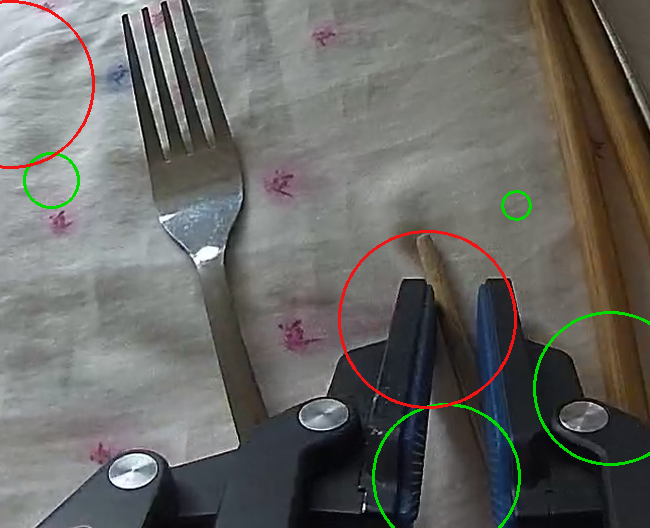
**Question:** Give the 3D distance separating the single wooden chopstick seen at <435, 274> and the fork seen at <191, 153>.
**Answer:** 6.6 cm

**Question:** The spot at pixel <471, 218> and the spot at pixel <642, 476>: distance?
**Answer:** 7.9 cm

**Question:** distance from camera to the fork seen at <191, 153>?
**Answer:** 15.0 cm

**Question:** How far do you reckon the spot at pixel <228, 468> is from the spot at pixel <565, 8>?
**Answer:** 14.4 cm

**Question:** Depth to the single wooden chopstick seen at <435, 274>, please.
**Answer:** 13.1 cm

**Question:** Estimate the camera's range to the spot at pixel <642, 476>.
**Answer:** 6.7 cm

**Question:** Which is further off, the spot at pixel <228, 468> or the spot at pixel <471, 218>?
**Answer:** The spot at pixel <471, 218>

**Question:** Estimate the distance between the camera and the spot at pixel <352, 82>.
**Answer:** 15.2 cm

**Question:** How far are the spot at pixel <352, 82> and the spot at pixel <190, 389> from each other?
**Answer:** 8.4 cm

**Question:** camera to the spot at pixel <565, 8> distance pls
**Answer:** 15.2 cm

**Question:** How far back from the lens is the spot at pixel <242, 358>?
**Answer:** 13.1 cm

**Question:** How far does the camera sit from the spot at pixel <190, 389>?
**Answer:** 13.0 cm

